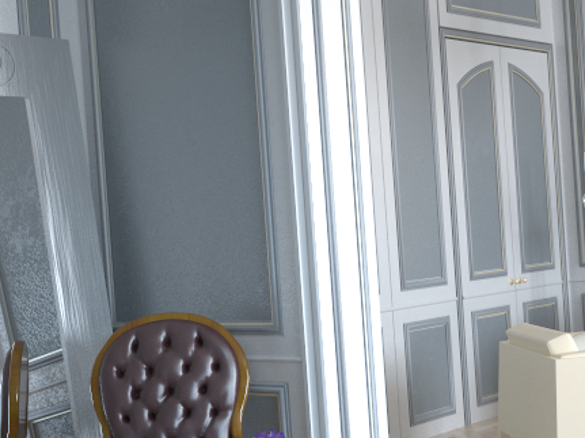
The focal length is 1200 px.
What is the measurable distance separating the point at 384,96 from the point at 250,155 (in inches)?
81.9

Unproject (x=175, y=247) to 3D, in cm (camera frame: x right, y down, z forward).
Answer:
(-40, 10, 410)

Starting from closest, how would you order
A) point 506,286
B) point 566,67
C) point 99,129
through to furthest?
point 99,129 < point 506,286 < point 566,67

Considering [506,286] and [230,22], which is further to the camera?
[506,286]

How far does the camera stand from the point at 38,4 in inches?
166

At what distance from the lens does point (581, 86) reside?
7.04 m

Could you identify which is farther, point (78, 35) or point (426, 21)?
point (426, 21)

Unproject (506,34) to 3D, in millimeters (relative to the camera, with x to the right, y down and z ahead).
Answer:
(1197, -1029, 6744)

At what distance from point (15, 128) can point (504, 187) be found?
3346 millimetres

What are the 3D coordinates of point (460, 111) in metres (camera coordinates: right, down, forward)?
(0.88, -0.56, 6.33)

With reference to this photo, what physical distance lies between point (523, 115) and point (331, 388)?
351 cm

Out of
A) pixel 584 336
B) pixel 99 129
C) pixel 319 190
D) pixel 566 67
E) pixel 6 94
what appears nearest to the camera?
pixel 319 190

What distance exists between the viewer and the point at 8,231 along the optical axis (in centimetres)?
393

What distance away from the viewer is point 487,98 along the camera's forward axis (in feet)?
21.5

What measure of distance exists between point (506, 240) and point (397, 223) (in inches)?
41.3

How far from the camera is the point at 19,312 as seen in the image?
12.8 ft

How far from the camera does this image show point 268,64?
3800 mm

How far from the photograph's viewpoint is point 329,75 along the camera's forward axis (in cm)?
382

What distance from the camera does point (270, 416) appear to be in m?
3.85

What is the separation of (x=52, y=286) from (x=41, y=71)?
2.44ft

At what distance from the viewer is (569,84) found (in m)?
7.10

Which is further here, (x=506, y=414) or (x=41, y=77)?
(x=506, y=414)

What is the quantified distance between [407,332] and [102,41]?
7.54 feet
